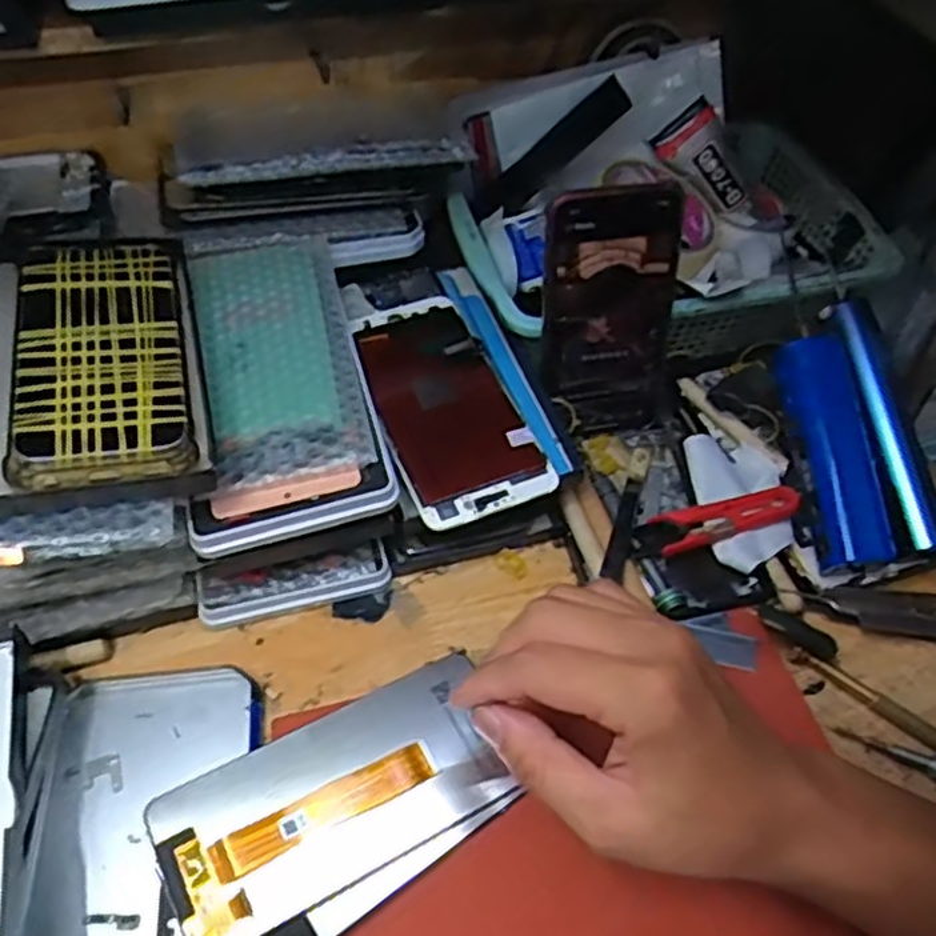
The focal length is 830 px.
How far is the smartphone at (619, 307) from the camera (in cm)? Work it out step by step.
Opposite edges: (616, 185), (602, 430)
Actual span parallel to the image plane ≈ 14.0 cm
Span in the image = √((616 - 602)² + (430 - 185)²) = 245 px
Depth = focal length × actual span / span in the image = 830 × 14.0 / 245 = 47.4 cm
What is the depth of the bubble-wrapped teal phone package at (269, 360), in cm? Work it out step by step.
Opposite edges: (270, 237), (297, 499)
Actual span parallel to the image plane ≈ 14.1 cm
Span in the image = √((297 - 270)² + (499 - 237)²) = 263 px
Depth = focal length × actual span / span in the image = 830 × 14.1 / 263 = 44.5 cm
